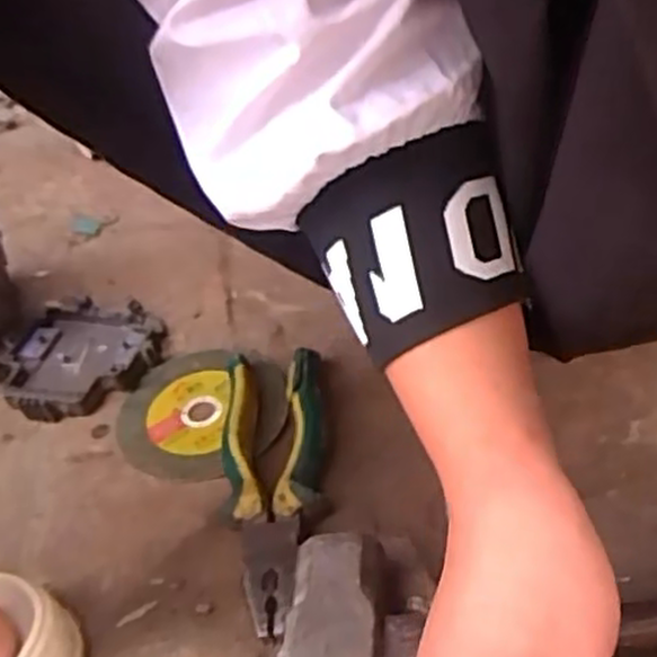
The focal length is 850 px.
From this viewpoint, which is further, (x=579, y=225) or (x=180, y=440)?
(x=180, y=440)

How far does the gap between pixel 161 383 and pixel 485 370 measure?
0.318 meters

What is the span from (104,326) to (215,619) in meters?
0.248

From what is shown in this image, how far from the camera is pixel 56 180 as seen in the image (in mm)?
788

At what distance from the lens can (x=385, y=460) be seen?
0.472 m

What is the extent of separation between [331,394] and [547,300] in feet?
0.766

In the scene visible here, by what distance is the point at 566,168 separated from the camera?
0.260 m

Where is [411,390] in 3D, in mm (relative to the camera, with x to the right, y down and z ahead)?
(28, 21, 282)

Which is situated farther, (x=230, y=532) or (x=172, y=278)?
(x=172, y=278)

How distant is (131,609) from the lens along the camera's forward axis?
428mm

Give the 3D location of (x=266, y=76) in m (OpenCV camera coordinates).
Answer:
(-0.017, -0.076, 0.275)

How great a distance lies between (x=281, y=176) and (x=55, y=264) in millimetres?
445

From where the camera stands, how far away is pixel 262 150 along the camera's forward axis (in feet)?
0.915

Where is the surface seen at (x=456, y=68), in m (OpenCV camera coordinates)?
(0.042, -0.082, 0.281)

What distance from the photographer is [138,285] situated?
631 millimetres

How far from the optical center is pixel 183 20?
27.9 centimetres

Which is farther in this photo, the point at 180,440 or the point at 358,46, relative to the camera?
the point at 180,440

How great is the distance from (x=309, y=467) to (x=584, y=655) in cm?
24.2

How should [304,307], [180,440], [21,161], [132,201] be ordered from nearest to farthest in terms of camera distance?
[180,440]
[304,307]
[132,201]
[21,161]

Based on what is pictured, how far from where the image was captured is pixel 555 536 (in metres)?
0.250

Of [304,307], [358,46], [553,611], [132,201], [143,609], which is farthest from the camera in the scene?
[132,201]

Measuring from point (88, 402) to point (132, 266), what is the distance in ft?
0.472

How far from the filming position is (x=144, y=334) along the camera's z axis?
0.580 metres
